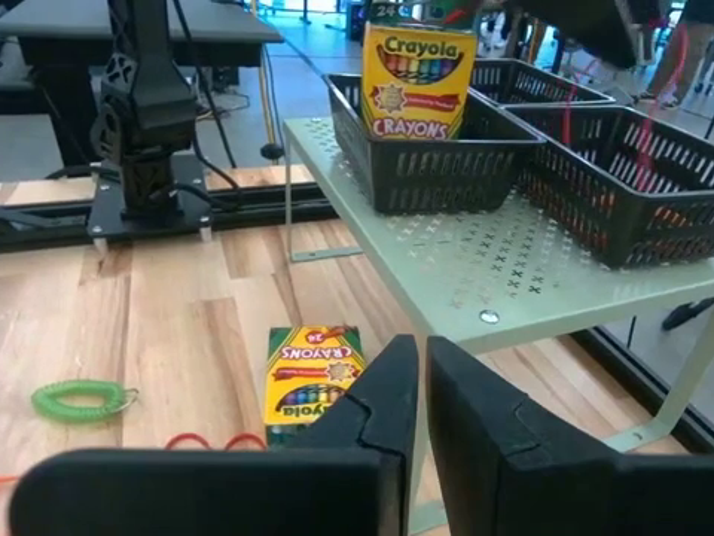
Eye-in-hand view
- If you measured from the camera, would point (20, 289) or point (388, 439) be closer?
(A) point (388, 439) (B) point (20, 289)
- (A) point (388, 439)
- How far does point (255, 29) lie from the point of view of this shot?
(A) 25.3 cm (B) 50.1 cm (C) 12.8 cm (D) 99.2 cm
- (D) 99.2 cm
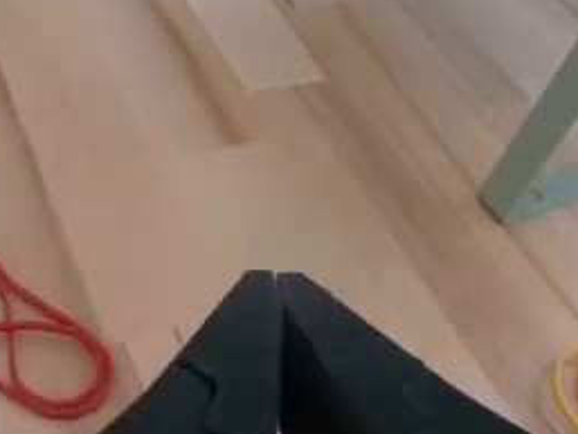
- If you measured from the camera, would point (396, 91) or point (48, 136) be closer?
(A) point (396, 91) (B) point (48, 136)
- (B) point (48, 136)
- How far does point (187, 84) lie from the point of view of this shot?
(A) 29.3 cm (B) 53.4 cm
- (A) 29.3 cm
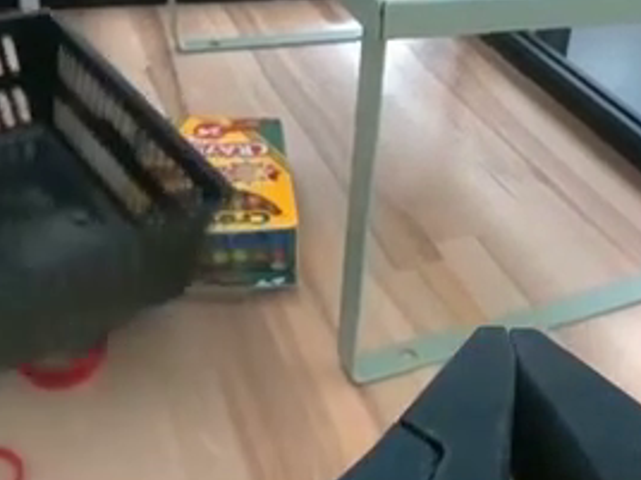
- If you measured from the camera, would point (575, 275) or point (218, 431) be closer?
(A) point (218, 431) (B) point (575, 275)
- (A) point (218, 431)
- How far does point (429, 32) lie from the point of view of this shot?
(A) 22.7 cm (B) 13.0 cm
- (A) 22.7 cm
